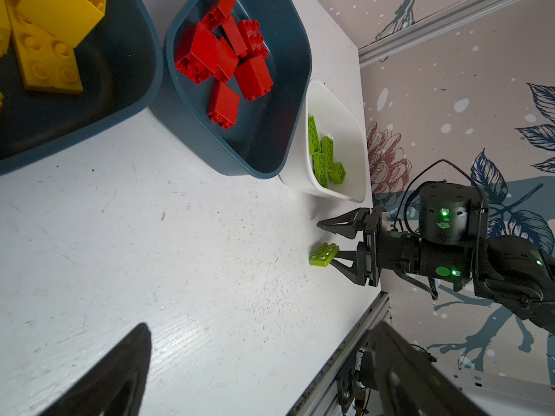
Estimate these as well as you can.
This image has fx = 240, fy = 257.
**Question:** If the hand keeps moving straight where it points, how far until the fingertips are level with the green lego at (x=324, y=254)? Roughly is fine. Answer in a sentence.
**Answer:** Only counting the approach direction, the green lego at (x=324, y=254) is forward of the fingertip plane by 29 centimeters.

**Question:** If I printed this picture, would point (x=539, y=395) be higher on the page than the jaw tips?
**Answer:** No.

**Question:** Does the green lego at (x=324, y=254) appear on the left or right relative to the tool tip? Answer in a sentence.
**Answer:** Compared with the jaws, the green lego at (x=324, y=254) is off to the right.

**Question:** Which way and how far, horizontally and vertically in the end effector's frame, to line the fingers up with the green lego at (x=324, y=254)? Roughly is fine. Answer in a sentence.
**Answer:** Aligning the claw with the green lego at (x=324, y=254) in the gripper's frame takes 12 centimeters right and 20 centimeters down.

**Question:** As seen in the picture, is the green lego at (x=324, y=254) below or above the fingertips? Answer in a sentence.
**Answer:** The green lego at (x=324, y=254) appears above the fingertips in the picture.

